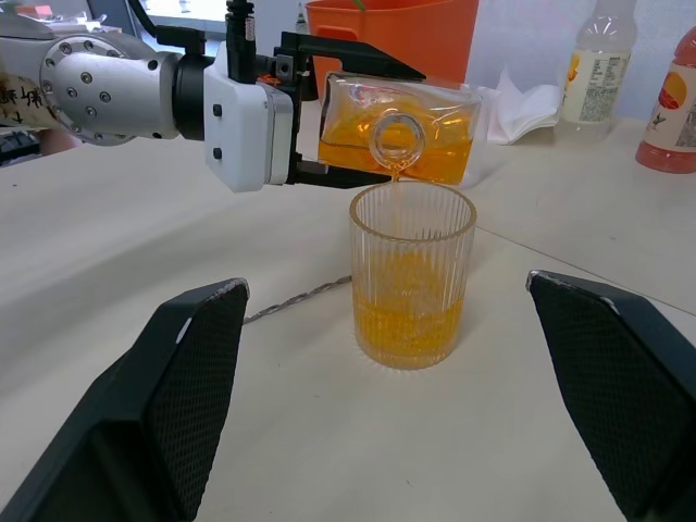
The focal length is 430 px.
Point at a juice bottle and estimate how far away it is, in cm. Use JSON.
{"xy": [387, 127], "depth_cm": 22.5}
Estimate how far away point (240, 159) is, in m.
0.21
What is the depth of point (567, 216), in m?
0.40
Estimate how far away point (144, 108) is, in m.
0.23
